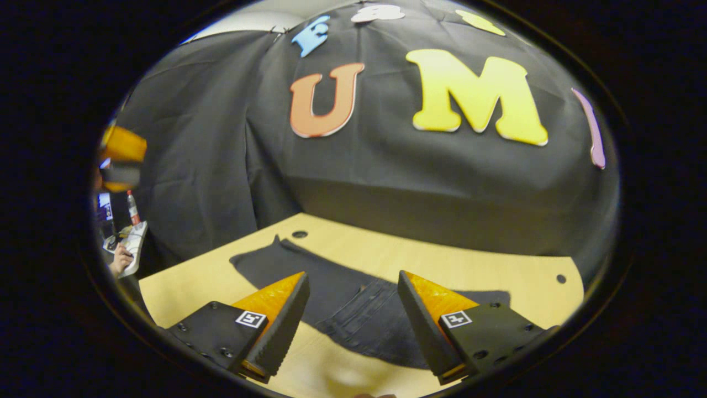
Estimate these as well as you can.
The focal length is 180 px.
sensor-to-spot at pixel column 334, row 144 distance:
54.9cm
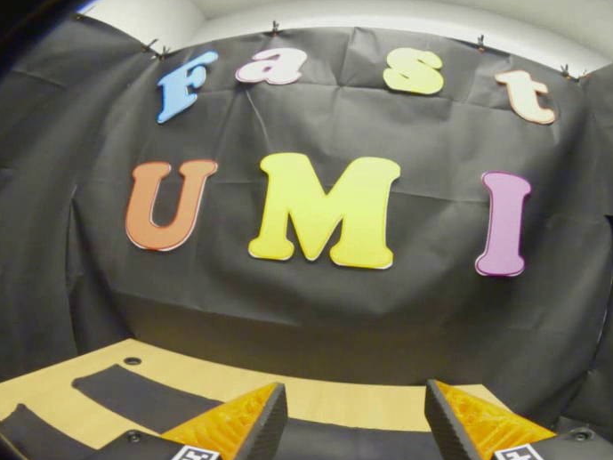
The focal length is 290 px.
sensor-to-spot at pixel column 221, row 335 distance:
72.3cm
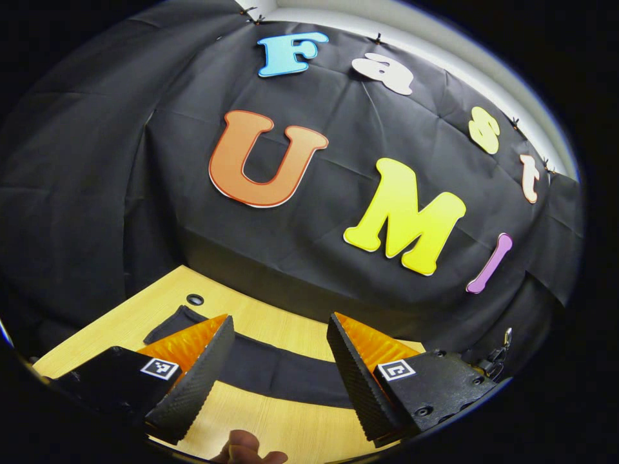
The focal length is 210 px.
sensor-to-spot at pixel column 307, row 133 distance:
51.7cm
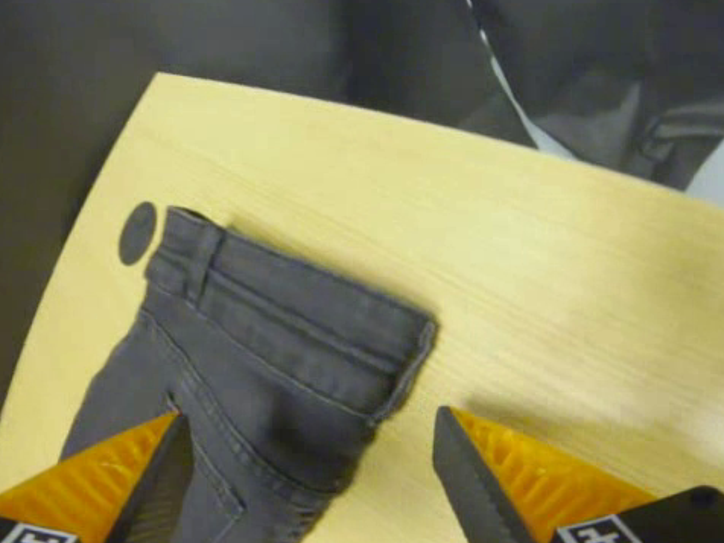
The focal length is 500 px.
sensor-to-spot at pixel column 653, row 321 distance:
13.0cm
